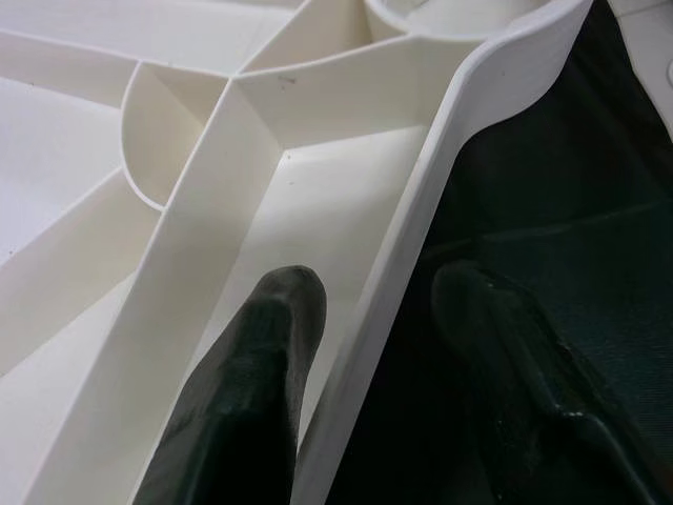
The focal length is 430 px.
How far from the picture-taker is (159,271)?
0.127 metres

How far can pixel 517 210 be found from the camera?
0.422 ft

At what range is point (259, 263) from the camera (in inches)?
5.85

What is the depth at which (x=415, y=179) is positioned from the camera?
0.096 m

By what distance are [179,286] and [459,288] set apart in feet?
0.290

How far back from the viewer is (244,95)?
0.467ft

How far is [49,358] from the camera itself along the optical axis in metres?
0.162

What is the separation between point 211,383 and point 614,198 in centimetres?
11.7

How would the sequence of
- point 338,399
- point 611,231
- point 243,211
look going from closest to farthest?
point 338,399, point 611,231, point 243,211

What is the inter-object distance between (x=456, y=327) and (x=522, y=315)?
17mm

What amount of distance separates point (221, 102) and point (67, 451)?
110 millimetres

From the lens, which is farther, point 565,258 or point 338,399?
point 565,258

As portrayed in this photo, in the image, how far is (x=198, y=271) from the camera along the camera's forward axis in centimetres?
13.8

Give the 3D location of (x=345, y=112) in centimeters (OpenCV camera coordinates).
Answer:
(0.2, -4.6, 14.4)

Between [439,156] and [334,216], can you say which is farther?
[334,216]

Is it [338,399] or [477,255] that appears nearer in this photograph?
[338,399]

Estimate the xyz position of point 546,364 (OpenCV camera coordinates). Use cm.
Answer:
(2.9, 1.6, 6.0)

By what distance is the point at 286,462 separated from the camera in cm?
6.3

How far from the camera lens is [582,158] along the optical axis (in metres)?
0.127

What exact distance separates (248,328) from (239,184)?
9.3cm

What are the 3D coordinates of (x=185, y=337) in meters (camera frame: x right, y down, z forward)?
(-0.050, 0.028, 0.138)

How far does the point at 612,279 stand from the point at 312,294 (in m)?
0.081

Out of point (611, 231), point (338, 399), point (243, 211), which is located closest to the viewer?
point (338, 399)
